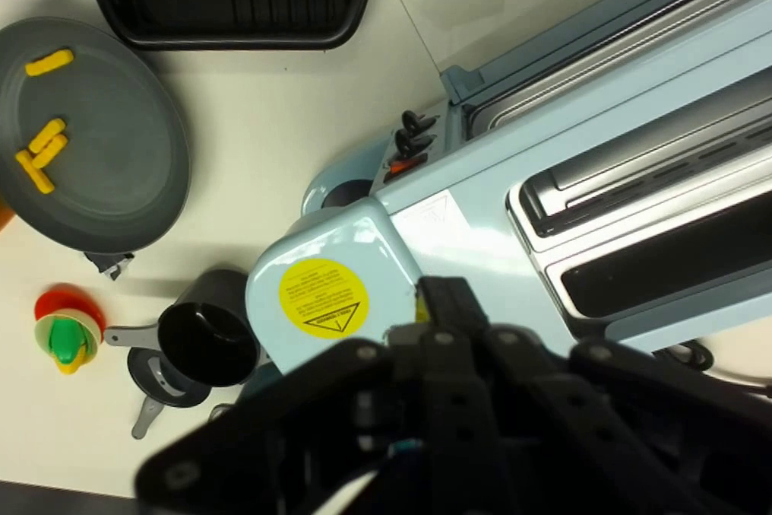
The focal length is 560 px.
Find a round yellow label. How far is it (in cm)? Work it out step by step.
Pixel: (324, 299)
Edge pixels: (292, 266), (355, 330)
Apparent size = √((355 − 292)² + (330 − 266)²) = 90 px
Actual size ≈ 6.3 cm
Depth = focal length × actual size ÷ apparent size = 560 × 6.3 ÷ 90 = 39.2 cm
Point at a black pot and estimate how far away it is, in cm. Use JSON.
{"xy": [210, 332], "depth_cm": 67.2}
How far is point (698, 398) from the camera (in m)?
0.104
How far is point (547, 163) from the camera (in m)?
0.321
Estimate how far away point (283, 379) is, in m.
0.111
